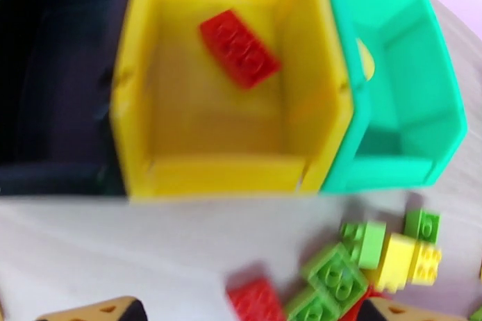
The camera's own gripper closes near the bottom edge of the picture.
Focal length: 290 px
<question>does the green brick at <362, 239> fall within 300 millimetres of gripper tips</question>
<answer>Yes</answer>
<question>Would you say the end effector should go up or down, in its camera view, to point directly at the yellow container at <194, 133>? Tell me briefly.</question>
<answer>Shift up.</answer>
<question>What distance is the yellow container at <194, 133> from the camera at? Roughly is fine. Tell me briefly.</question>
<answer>Close to 205 millimetres.</answer>
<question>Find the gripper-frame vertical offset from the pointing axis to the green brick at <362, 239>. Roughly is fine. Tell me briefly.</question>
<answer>It's 51 millimetres down in the gripper's frame.</answer>
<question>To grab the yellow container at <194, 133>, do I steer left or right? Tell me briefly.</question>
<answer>My answer: left.</answer>
